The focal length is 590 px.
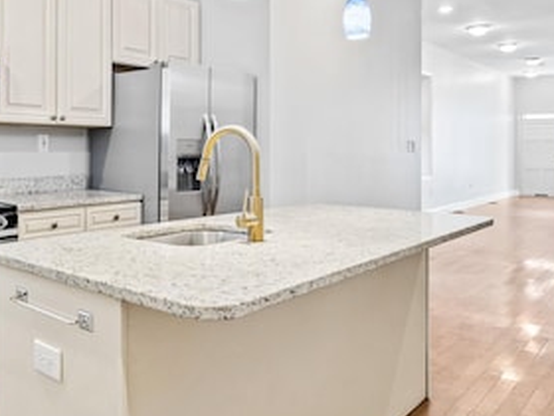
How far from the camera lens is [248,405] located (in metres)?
1.74

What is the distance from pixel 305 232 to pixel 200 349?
29.4 inches

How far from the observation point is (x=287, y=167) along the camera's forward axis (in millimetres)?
4425

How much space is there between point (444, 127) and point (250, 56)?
7.04m

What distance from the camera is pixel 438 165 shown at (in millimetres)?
10345

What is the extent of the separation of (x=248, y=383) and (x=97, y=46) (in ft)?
8.53

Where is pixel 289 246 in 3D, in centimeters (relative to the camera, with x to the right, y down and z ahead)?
(3, 11, 187)

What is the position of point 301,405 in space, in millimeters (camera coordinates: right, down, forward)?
(62, 627, 1998)

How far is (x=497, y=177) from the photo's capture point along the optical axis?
13.5 metres

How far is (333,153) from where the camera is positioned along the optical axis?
16.5 ft

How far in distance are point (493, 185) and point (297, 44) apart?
981 cm

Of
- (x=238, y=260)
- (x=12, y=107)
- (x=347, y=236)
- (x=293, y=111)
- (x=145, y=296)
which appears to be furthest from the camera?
(x=293, y=111)

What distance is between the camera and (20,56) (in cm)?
316

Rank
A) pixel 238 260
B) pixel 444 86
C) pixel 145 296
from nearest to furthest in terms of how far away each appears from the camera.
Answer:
pixel 145 296 < pixel 238 260 < pixel 444 86

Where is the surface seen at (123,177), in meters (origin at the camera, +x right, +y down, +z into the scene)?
(-1.01, -0.20, 3.73)

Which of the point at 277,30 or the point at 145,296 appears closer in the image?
the point at 145,296

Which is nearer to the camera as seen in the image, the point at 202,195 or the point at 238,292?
the point at 238,292

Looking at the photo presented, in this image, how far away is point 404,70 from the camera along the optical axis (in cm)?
629

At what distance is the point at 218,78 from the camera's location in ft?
12.5

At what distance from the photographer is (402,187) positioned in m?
6.30

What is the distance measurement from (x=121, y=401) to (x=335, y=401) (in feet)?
3.51

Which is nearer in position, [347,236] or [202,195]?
[347,236]

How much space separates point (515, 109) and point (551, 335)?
11.3 meters
